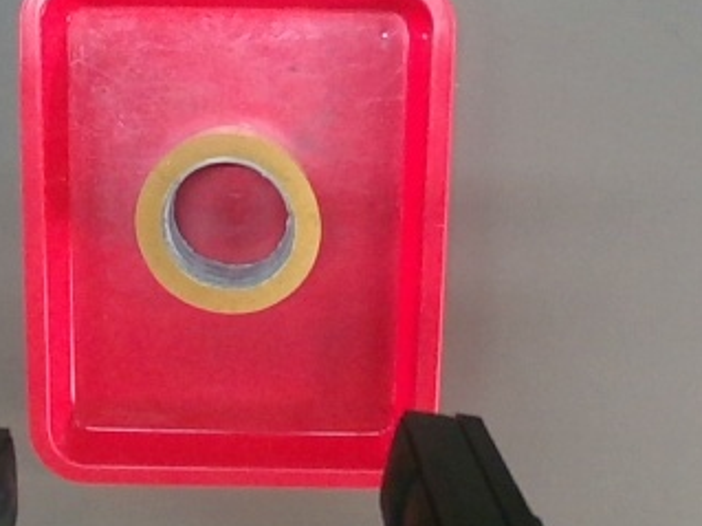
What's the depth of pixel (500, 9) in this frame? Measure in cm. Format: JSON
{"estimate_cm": 53.8}
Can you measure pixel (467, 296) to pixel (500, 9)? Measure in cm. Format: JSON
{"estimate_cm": 18.8}
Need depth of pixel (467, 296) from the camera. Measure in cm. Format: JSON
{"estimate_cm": 58.4}
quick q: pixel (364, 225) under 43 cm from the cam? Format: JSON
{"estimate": false}
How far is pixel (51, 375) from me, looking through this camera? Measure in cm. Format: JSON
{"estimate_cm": 55.2}
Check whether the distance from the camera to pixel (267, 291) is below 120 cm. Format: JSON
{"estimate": true}
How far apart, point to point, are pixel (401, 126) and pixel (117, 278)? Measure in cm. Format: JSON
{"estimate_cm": 21.2}
